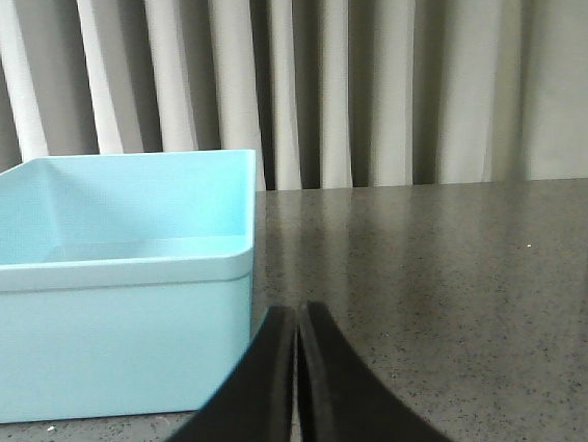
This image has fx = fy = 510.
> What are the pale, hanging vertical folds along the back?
Light-coloured curtains or drapes.
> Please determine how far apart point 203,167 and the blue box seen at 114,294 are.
31.0 cm.
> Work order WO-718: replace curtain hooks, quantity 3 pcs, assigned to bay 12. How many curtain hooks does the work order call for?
The work order calls for 3 pcs of curtain hooks.
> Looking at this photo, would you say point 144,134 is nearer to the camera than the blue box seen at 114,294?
Nope.
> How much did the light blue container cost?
The photo can't show what the container cost, so I can't tell.
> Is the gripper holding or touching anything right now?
The gripper doesn't appear to be holding anything.
